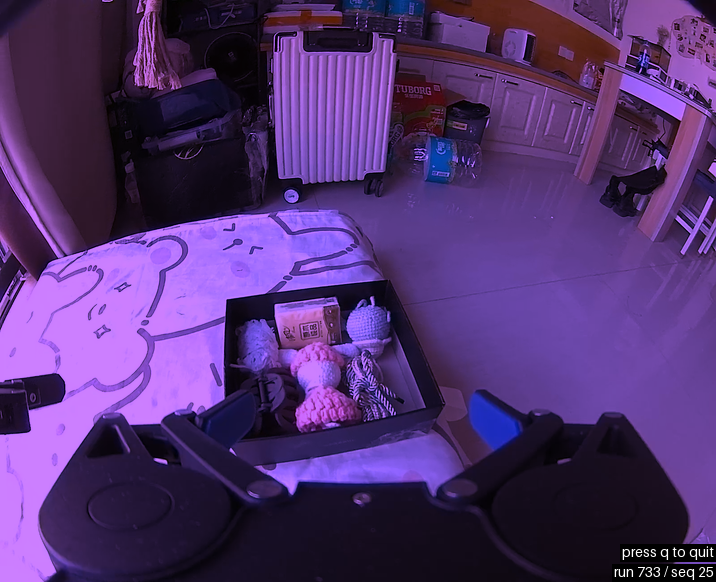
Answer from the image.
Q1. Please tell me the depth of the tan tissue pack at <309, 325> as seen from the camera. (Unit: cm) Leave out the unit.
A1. 38.2

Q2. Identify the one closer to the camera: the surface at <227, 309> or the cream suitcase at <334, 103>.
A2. surface at <227, 309>

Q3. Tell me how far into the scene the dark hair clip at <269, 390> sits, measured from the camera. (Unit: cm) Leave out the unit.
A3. 31.0

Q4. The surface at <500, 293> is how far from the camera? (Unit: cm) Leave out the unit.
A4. 77.6

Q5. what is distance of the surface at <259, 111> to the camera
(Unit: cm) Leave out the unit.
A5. 105.6

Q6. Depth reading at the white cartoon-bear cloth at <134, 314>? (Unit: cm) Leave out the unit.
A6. 42.4

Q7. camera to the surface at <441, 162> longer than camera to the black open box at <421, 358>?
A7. Yes.

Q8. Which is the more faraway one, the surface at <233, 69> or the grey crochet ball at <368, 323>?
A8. surface at <233, 69>

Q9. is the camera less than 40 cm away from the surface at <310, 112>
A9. No.

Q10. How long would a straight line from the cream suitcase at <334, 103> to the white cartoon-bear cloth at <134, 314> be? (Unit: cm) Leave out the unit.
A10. 75.8

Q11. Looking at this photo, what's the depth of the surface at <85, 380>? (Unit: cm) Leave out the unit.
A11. 33.4

